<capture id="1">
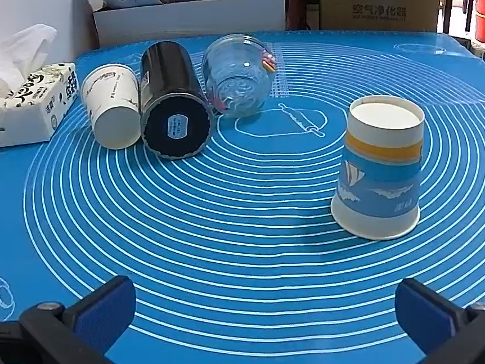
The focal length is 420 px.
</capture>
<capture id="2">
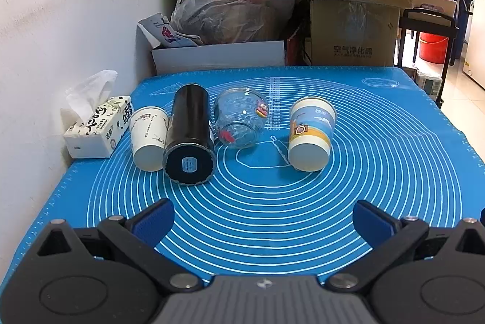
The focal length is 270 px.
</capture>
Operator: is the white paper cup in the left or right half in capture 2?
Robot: Left.
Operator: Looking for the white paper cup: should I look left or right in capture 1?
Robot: Right.
